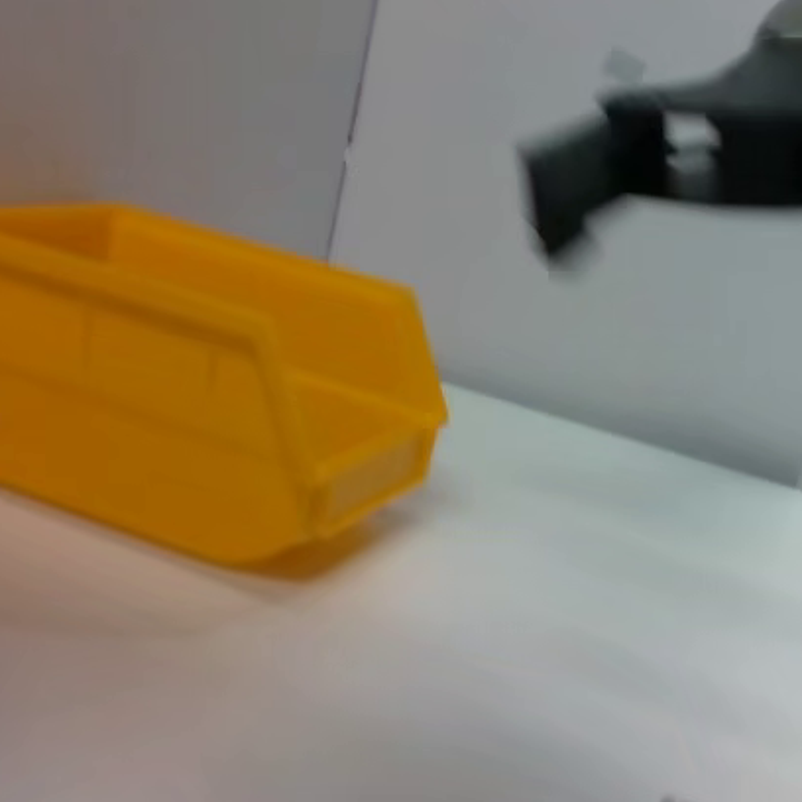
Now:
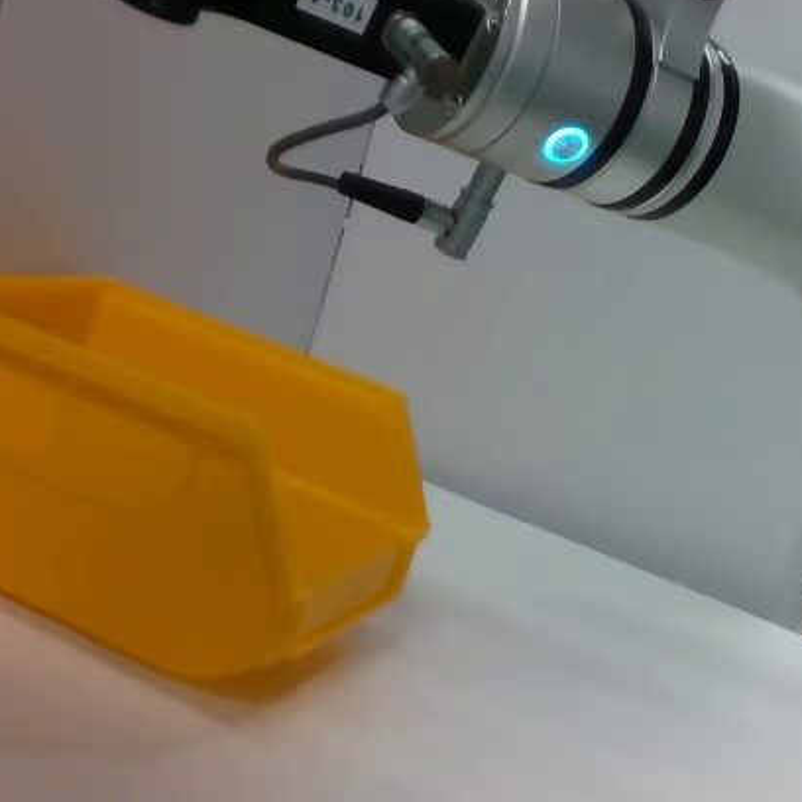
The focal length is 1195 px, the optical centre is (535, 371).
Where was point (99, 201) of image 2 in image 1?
[102, 126]
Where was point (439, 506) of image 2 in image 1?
[464, 404]
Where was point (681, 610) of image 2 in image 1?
[704, 484]
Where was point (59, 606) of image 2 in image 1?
[102, 508]
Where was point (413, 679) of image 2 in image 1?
[444, 556]
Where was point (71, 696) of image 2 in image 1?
[120, 586]
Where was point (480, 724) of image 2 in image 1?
[509, 591]
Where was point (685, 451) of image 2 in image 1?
[700, 332]
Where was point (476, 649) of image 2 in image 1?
[504, 528]
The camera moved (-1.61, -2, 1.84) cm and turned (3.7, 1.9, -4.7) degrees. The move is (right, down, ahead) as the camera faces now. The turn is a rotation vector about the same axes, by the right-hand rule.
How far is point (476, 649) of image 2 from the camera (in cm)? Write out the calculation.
Match in image 1: (504, 528)
Lens distortion: small
Corrected for the turn = (504, 528) rotated by (-3.7, -1.9, 4.7) degrees = (448, 603)
Parallax in y = 603 − 649 = -46 px
Pixels from centre = 603 − 371 = 232 px
Depth = (focal length × move down − pixels from centre × move ahead) ÷ parallax = (1195 × (-2) − 232 × 1.84) ÷ (-46) = (-2390 − 426.88) ÷ (-46) = -2816.88 ÷ (-46) = 61.2 cm
